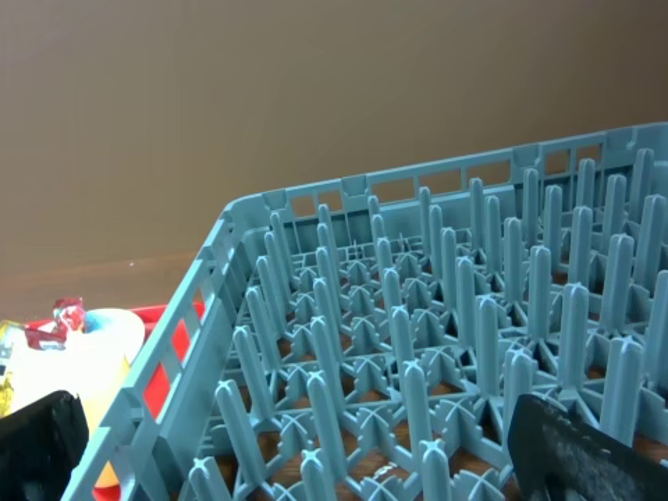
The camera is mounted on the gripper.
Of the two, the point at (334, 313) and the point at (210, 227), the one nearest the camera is the point at (334, 313).
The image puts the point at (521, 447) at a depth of 94 mm.
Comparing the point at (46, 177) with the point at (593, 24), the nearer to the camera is the point at (593, 24).
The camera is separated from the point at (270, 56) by 558 mm.
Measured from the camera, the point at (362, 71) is 564 mm away.
